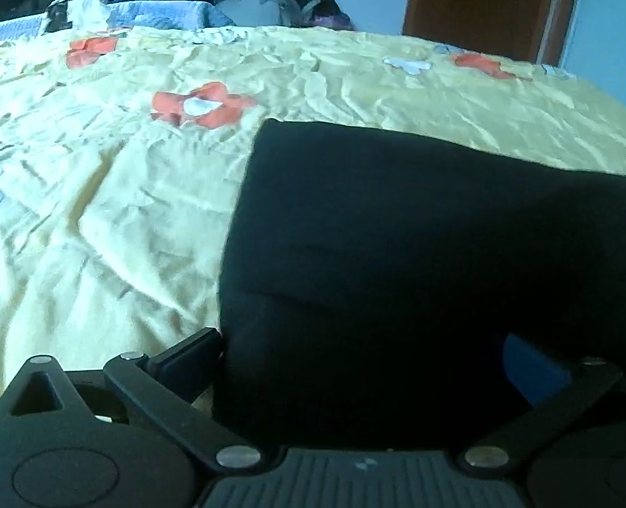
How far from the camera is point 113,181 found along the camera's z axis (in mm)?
235

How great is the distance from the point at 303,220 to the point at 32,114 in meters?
0.315

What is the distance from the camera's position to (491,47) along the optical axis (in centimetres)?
221.7

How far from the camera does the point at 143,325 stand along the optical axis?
155 millimetres

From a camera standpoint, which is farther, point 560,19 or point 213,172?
point 560,19

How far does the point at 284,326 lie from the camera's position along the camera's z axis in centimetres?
14.2

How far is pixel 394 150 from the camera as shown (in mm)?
210

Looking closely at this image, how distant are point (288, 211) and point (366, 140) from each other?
0.227 ft

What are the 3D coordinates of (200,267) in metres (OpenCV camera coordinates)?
(-0.050, 0.006, 0.184)

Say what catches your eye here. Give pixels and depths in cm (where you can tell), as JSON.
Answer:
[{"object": "black pants", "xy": [455, 252]}, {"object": "yellow bedspread", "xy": [86, 173], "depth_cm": 23.8}]

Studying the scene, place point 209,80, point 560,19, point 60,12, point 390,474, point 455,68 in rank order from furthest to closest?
point 560,19 > point 60,12 > point 455,68 > point 209,80 > point 390,474

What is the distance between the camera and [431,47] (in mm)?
595

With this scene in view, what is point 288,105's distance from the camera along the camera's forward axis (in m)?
0.343

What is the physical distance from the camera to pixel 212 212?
218 millimetres

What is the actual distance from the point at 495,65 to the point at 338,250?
55.7cm

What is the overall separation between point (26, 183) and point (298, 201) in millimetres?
187

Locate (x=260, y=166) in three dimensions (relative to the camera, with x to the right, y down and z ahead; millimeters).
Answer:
(-27, -43, 209)

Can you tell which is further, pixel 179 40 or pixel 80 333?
pixel 179 40
